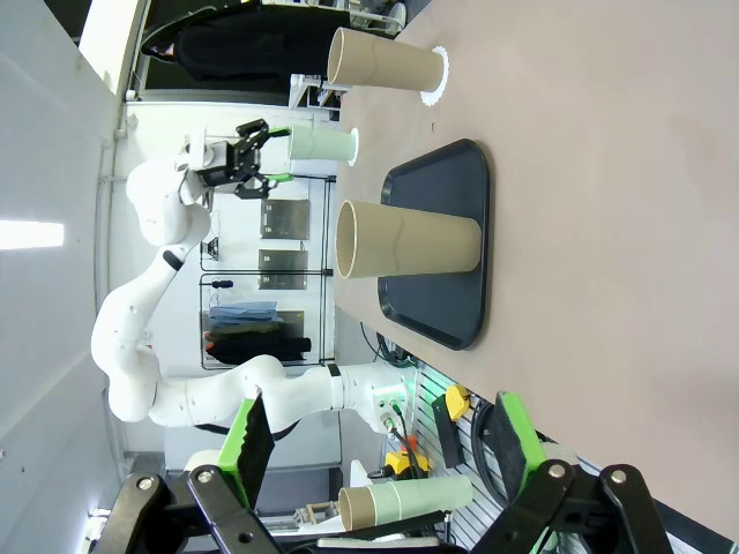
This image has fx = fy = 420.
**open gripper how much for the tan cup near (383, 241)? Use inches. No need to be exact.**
3

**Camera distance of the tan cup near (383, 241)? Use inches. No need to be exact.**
17

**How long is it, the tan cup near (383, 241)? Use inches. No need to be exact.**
7

